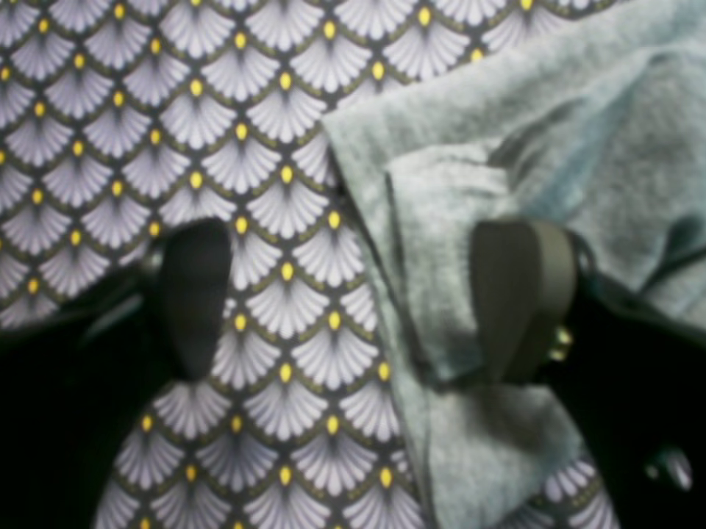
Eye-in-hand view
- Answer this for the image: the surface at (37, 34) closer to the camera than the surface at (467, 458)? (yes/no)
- no
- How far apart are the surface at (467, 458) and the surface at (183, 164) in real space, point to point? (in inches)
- ~6.3 inches
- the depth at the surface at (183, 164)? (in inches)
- ~6.7 inches
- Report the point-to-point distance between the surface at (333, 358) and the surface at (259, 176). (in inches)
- ~3.1 inches
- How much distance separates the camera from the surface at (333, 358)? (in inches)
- ~6.1 inches
